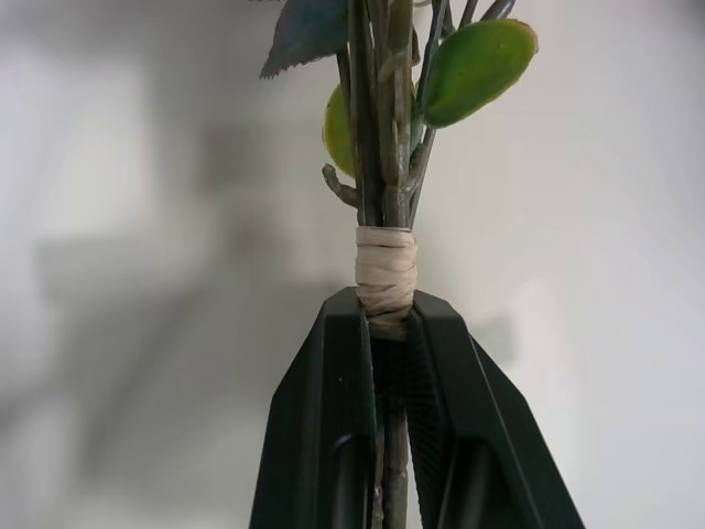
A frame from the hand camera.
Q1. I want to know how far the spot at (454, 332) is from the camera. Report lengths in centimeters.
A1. It's 7.5 cm away.

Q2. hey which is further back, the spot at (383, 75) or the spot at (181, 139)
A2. The spot at (181, 139).

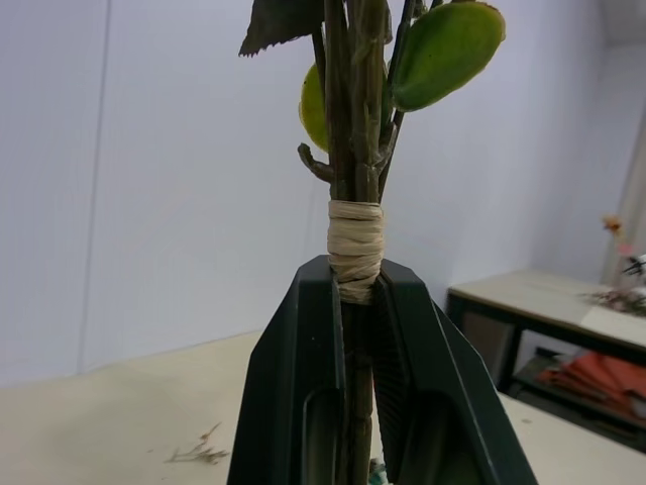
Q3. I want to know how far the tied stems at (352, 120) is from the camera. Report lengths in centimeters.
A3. It's 8.8 cm away.

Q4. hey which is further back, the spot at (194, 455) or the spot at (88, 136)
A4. The spot at (88, 136).

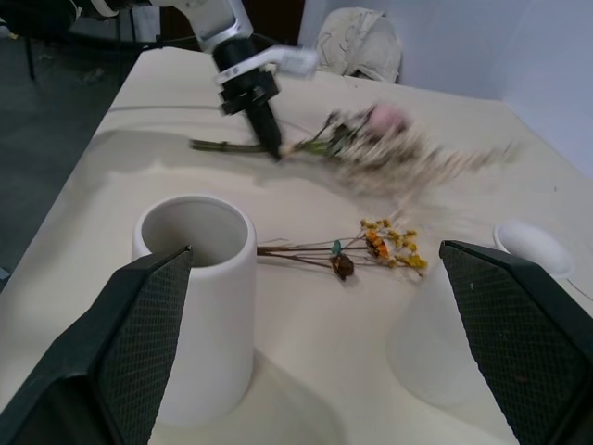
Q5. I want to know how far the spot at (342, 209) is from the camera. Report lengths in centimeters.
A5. It's 42.8 cm away.

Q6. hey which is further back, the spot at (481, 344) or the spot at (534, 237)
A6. The spot at (534, 237).

